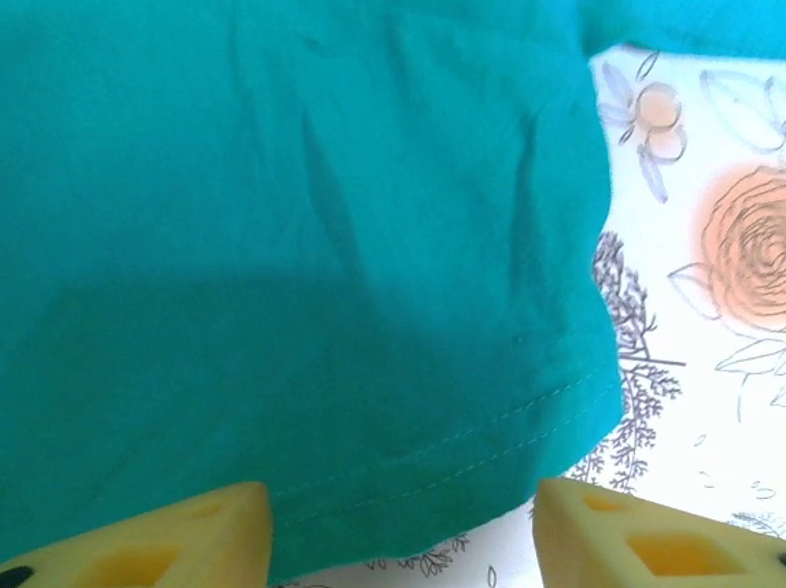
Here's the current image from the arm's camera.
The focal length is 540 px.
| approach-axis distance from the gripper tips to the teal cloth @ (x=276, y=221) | 0.034 metres. |
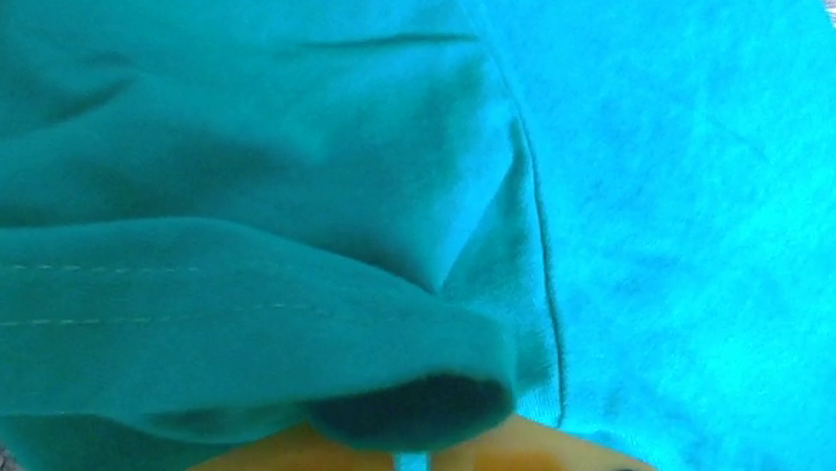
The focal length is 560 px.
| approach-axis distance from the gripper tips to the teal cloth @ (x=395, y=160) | 0.029 metres. |
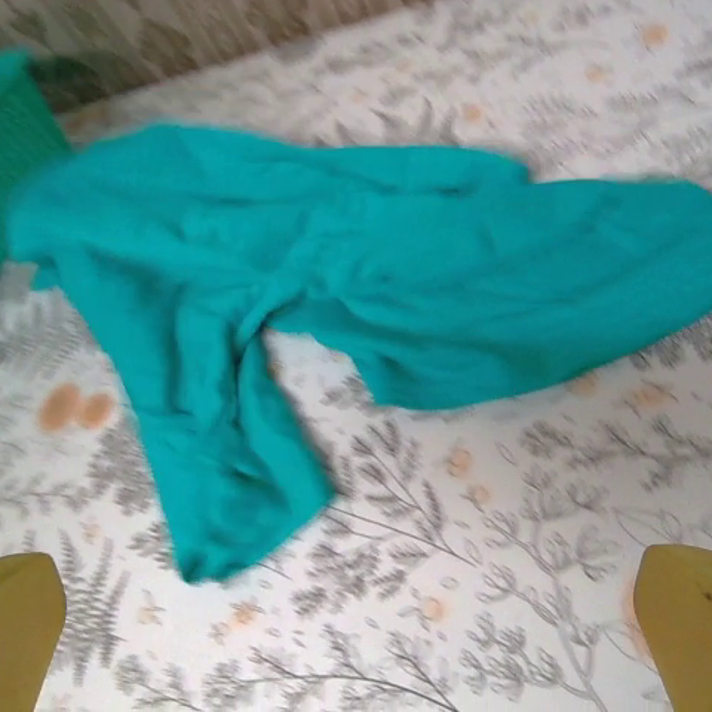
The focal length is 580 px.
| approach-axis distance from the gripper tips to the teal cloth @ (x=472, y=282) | 0.237 metres. |
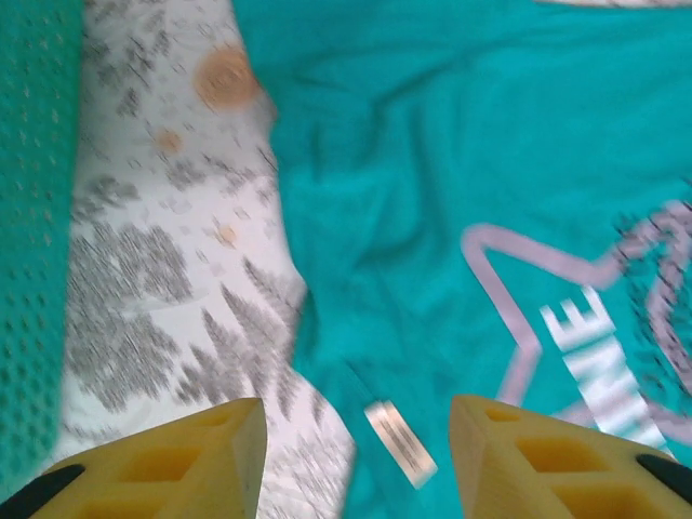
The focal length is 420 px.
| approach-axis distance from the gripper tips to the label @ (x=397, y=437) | 0.099 metres. |
